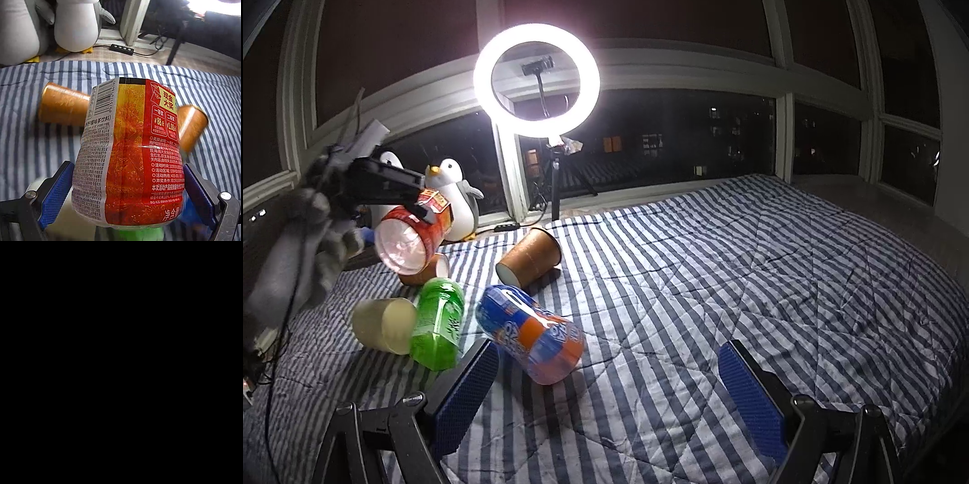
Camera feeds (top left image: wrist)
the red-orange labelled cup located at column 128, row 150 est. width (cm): 6.9
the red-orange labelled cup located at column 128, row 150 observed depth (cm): 8.6
